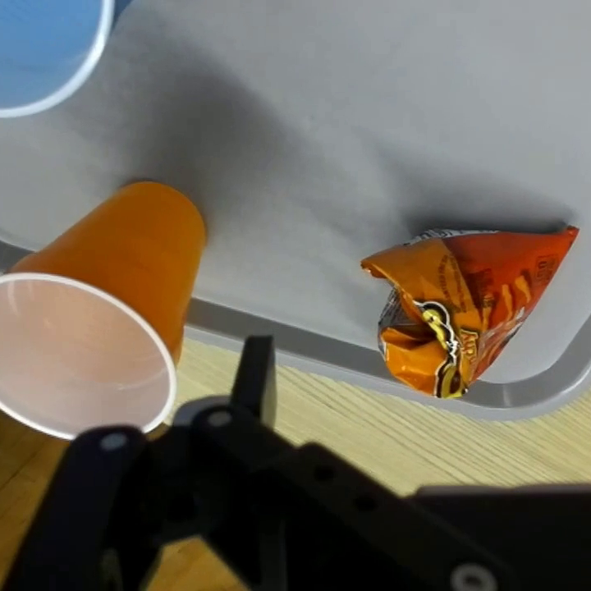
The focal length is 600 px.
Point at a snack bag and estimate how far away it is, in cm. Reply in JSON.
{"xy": [474, 300], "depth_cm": 28.4}
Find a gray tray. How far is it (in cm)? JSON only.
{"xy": [433, 89], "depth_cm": 28.8}
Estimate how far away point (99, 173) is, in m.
0.33
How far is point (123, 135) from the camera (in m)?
0.32
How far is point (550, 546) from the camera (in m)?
0.08
